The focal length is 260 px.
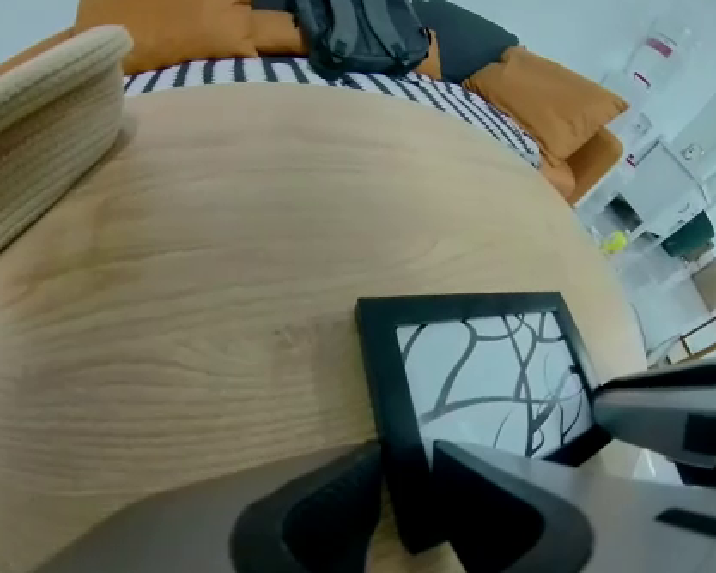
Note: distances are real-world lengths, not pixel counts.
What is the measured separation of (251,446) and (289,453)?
0.015m

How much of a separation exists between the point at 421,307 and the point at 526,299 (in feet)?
0.224

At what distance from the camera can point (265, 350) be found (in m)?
0.113

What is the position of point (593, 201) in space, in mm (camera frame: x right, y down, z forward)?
(1684, -684, 1408)

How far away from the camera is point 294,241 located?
0.150 meters

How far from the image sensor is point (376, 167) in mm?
209

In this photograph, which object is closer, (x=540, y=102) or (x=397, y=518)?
(x=397, y=518)

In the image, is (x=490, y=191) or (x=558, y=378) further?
(x=490, y=191)

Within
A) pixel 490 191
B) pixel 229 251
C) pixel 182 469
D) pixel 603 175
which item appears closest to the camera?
pixel 182 469

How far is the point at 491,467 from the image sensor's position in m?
0.062

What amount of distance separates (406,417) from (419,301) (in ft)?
0.179

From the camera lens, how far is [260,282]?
132 millimetres

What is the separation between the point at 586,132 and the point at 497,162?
0.649 meters

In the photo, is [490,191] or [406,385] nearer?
[406,385]

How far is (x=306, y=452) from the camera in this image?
0.093 metres

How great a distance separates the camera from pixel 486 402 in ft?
0.351

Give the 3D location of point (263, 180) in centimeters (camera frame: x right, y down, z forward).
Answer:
(-6.6, -7.3, 17.5)

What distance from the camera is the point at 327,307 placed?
131 millimetres

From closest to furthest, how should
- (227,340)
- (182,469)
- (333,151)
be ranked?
1. (182,469)
2. (227,340)
3. (333,151)

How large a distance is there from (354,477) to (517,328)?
0.112m

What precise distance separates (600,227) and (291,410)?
2.161 meters

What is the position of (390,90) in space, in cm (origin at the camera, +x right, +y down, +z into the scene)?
(6.1, -46.6, 53.9)

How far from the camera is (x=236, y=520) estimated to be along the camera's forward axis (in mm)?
44
